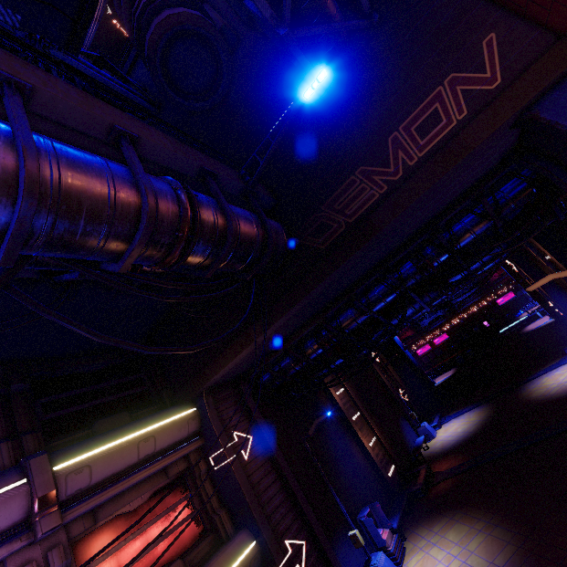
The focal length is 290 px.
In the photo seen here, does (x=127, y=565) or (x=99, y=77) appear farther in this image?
(x=99, y=77)

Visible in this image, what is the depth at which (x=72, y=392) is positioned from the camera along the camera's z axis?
384 inches

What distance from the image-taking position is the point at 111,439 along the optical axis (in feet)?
28.3

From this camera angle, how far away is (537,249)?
14.2m

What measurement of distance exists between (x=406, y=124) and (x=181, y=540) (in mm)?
13666

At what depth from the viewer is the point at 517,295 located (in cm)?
4509

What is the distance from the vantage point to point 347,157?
8.00m

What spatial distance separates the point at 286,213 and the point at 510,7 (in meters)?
6.53

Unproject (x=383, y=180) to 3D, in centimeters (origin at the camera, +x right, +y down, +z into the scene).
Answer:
(253, -260, 735)

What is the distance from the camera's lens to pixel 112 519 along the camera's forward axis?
331 inches

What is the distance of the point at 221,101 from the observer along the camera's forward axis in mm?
11341

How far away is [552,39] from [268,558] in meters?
15.0

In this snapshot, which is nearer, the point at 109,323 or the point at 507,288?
the point at 109,323

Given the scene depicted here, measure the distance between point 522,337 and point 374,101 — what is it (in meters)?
35.5

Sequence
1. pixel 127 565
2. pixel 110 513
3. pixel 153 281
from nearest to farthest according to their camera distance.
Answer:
1. pixel 127 565
2. pixel 153 281
3. pixel 110 513

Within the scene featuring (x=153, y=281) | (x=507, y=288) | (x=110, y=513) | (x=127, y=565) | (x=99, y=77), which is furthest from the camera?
(x=507, y=288)

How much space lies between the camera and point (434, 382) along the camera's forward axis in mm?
37581

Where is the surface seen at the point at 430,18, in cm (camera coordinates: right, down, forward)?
(354, -637, 704)

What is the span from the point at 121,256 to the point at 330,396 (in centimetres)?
1547

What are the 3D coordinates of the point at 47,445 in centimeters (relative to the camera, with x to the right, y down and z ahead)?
(-668, 459, 832)

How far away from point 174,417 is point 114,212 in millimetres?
8391

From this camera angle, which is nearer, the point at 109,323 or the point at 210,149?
the point at 210,149

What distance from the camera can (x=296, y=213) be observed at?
8826 millimetres
